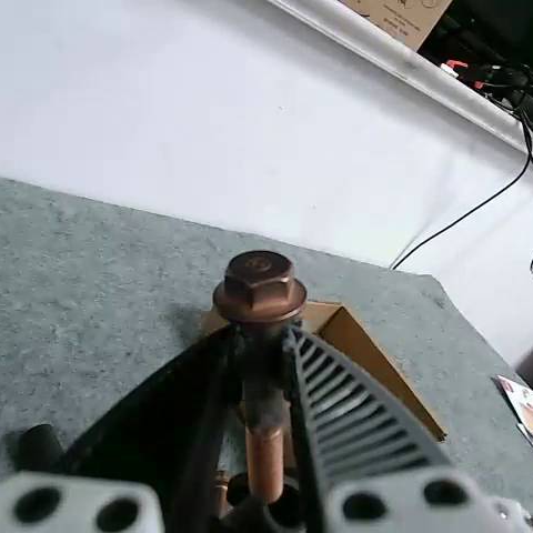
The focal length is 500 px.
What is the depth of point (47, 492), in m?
0.07
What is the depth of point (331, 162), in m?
0.60
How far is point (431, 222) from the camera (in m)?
0.74
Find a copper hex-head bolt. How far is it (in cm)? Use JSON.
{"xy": [259, 291], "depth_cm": 10.5}
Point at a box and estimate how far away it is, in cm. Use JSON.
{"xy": [331, 321], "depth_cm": 49.0}
